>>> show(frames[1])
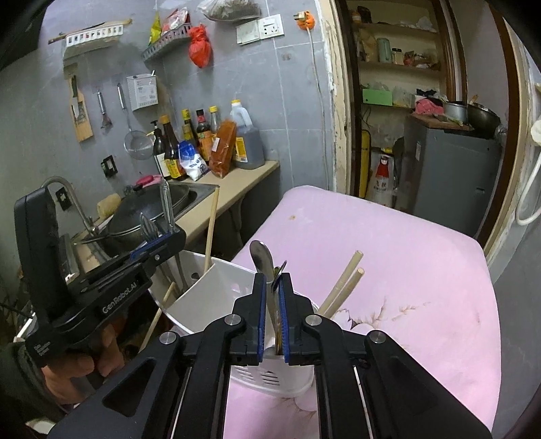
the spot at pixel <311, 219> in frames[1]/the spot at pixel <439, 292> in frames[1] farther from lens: the spot at pixel <311, 219> in frames[1]
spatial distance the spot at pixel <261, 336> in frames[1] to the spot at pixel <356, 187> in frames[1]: 1596 millimeters
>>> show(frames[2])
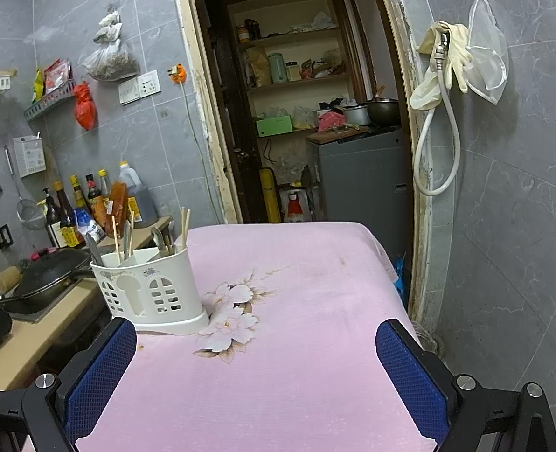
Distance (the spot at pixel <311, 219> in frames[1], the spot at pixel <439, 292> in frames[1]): 277 millimeters
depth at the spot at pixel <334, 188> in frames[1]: 727 millimeters
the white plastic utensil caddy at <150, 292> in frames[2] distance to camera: 385 millimeters
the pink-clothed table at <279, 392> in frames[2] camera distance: 285 millimeters
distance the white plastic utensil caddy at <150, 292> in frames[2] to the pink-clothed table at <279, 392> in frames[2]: 233 millimeters
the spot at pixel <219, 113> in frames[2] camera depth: 972 millimeters
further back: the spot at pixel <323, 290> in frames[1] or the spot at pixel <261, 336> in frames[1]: the spot at pixel <323, 290> in frames[1]
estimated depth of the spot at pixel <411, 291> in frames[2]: 1156 millimeters
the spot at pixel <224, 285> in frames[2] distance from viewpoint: 523 millimeters
